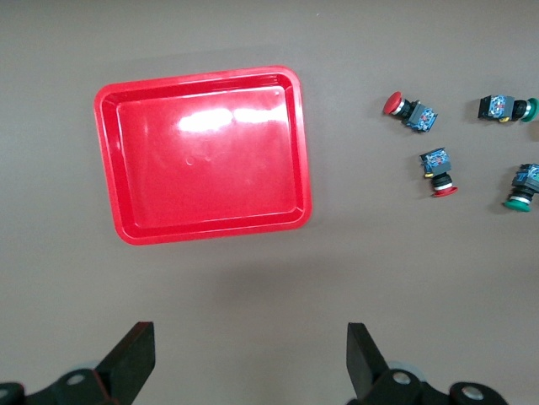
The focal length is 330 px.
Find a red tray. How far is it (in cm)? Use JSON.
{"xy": [202, 161], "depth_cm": 55.7}
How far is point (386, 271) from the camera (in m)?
0.589
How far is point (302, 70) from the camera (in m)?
0.539
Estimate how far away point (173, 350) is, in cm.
60.7
